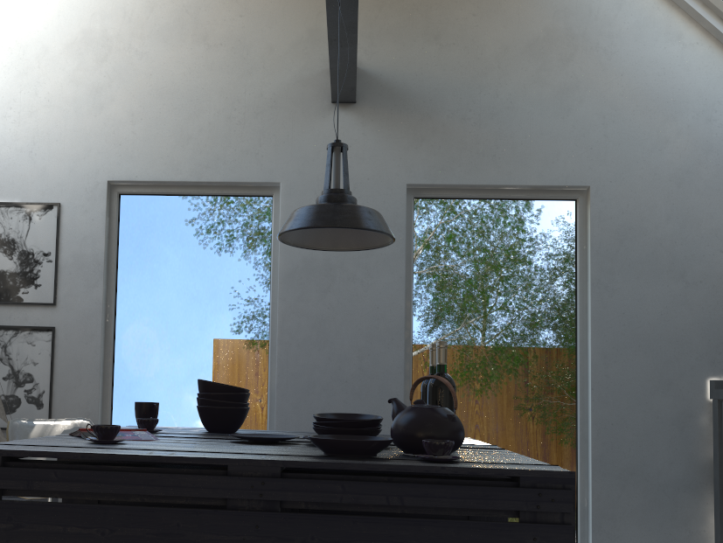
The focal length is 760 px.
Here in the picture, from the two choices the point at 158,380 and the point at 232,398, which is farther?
the point at 158,380

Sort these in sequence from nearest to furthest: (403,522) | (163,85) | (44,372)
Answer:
(403,522) < (44,372) < (163,85)

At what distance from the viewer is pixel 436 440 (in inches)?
79.1

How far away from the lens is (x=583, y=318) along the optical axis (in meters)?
4.25

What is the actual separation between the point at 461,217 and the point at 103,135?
2.06m

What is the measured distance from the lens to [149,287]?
14.0 feet

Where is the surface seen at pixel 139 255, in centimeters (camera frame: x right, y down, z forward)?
(-127, -9, 430)

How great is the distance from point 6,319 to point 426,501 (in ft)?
10.5

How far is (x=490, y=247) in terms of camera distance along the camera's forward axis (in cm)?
432

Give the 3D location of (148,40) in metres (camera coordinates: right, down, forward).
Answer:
(-1.20, -1.31, 4.41)

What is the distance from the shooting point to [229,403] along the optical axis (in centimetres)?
292

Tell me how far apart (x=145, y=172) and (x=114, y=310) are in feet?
2.62

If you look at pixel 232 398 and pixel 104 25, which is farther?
pixel 104 25

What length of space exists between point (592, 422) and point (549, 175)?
134cm

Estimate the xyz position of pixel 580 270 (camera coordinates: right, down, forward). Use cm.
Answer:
(118, 0, 429)

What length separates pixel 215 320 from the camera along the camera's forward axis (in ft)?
13.9

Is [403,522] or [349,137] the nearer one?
[403,522]

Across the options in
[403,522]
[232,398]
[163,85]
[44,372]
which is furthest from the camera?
[163,85]

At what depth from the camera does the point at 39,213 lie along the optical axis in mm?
4225

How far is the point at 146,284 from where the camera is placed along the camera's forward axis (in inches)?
168

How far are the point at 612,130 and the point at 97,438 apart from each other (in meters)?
3.32

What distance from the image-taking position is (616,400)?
4.12 meters

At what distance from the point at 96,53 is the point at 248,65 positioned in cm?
88
